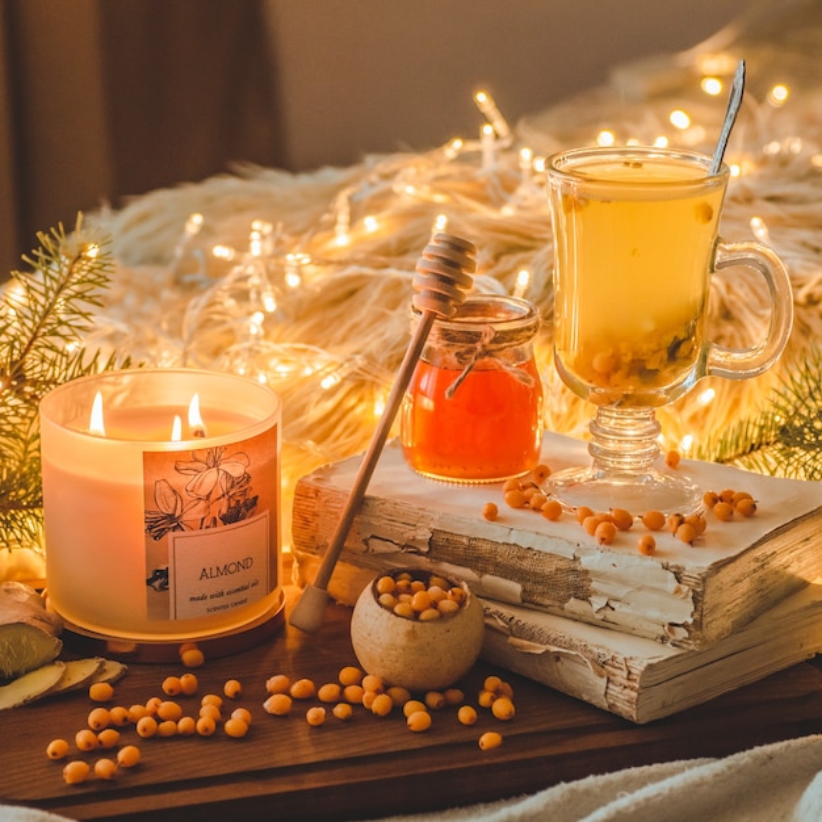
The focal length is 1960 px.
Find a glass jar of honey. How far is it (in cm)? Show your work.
Position in the image: (475, 394)
Endpoints: (454, 481), (499, 296)
Size in pixels = sqrt((499 - 454)^2 + (481 - 296)^2) = 190 px
Actual size ≈ 8.1 cm
Distance from the camera = focal length * actual size / size in pixels = 1960 * 8.1 / 190 = 83.6 cm
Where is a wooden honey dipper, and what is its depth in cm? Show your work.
Position in the image: (431, 306)
Endpoints: (301, 629), (458, 239)
Size in pixels = sqrt((458 - 301)^2 + (629 - 239)^2) = 420 px
Actual size ≈ 17.2 cm
Distance from the camera = focal length * actual size / size in pixels = 1960 * 17.2 / 420 = 80.3 cm
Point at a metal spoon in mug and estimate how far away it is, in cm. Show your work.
Position in the image: (729, 117)
Endpoints: (713, 173), (743, 61)
Size in pixels = sqrt((743 - 713)^2 + (173 - 61)^2) = 116 px
Actual size ≈ 4.7 cm
Distance from the camera = focal length * actual size / size in pixels = 1960 * 4.7 / 116 = 79.4 cm
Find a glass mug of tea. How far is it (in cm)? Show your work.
Position in the image: (645, 310)
Endpoints: (634, 510), (650, 150)
Size in pixels = sqrt((650 - 634)^2 + (510 - 150)^2) = 360 px
Actual size ≈ 14.8 cm
Distance from the camera = focal length * actual size / size in pixels = 1960 * 14.8 / 360 = 80.6 cm
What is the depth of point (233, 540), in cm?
78.6
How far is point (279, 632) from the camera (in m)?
0.822
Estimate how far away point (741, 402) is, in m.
1.002
